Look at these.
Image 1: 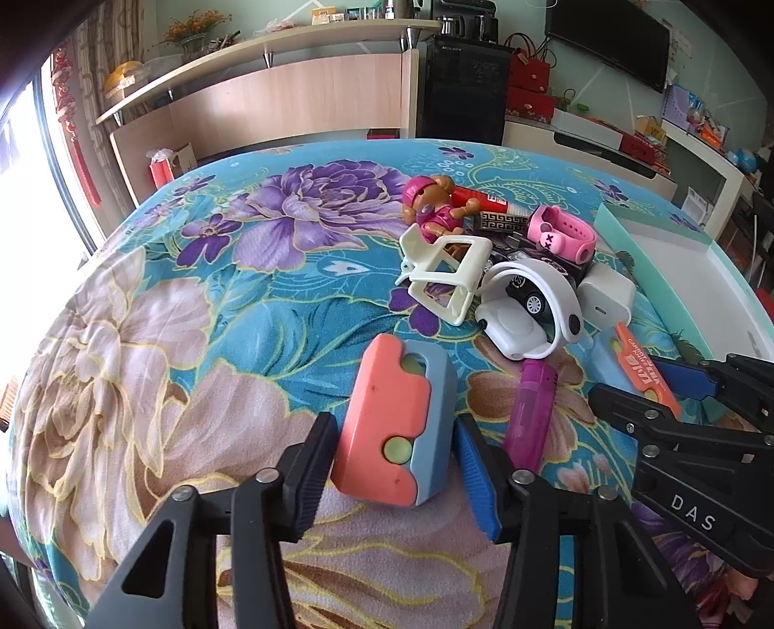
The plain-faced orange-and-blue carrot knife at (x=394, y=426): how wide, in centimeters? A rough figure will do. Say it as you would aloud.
four centimetres

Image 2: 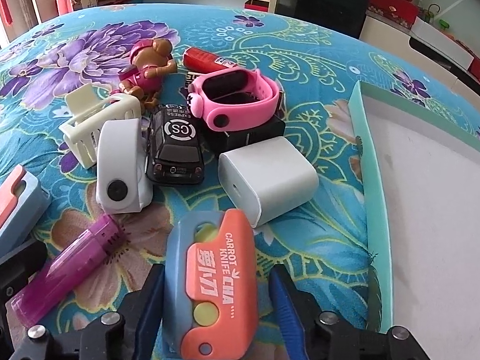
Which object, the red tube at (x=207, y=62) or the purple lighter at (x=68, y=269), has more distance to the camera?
the red tube

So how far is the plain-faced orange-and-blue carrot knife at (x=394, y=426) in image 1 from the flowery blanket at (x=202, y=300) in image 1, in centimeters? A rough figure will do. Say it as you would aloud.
sixteen centimetres

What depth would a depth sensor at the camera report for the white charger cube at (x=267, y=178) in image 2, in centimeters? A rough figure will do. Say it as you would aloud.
thirteen centimetres

